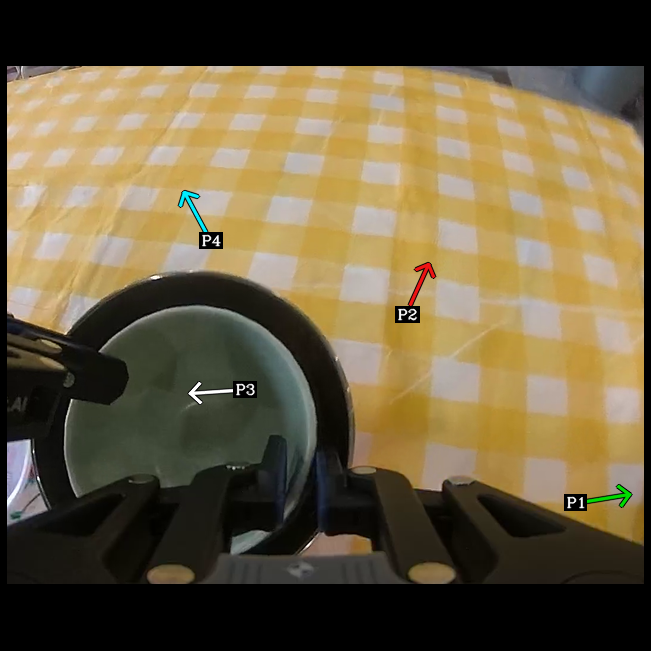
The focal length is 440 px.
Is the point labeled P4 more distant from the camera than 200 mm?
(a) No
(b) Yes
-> (b) Yes
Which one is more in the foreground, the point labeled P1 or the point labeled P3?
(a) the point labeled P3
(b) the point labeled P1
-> (a) the point labeled P3
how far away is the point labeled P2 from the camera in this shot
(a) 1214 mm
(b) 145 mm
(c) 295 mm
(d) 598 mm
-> (c) 295 mm
